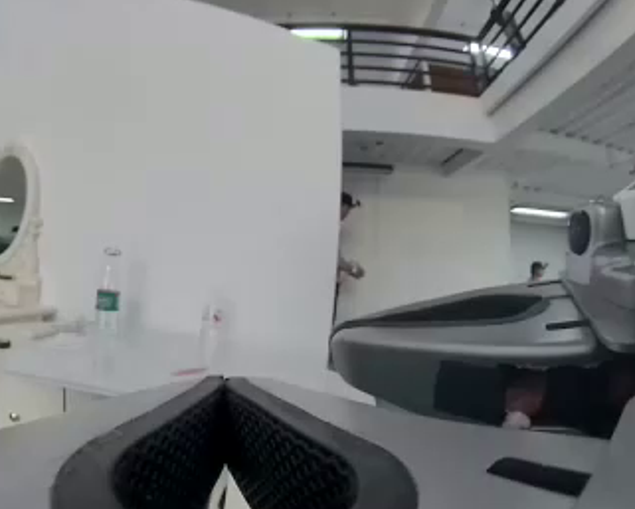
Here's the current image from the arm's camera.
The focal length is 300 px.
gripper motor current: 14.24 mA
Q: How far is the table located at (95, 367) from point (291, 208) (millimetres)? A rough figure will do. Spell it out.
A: eight hundred fifty-five millimetres
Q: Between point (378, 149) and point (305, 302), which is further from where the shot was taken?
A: point (378, 149)
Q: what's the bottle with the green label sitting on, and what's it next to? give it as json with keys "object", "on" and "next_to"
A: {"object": "bottle with green label", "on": "white tabletop", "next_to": "oval mirror"}
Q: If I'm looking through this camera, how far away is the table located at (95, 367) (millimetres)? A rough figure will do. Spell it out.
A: five hundred eighty-nine millimetres
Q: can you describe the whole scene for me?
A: black gripper fingers poke in at the bottom, with a white dressing table, an oval mirror and a clear bottle over on the left. a tall white partition stands behind them, and a person is partly hidden at its edge. on the right there's a large grey machine part, and up above is a balcony with a dark railing.
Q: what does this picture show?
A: a robot gripper's view of a white room with a dressing table against a white partition and a big grey piece of robot hardware on the right.
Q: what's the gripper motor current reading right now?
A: 14.24 mA
